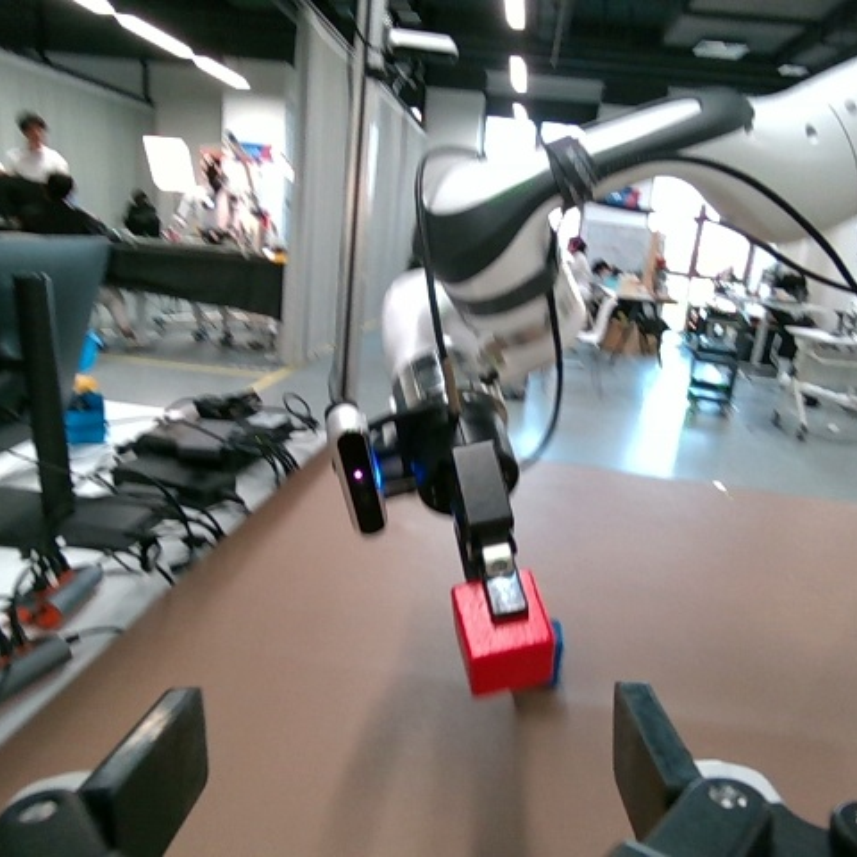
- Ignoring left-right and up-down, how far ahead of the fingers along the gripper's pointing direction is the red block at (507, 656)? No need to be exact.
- 0.29 meters
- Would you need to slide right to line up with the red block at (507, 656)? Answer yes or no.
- Yes
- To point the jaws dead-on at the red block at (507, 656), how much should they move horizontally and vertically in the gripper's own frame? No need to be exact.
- Right 0.04 meters and down 0.11 meters
